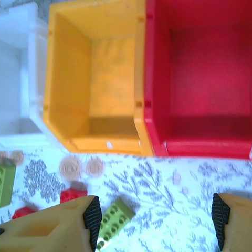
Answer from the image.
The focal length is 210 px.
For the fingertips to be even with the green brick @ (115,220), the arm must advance 0.12 meters.
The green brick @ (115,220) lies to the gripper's left.
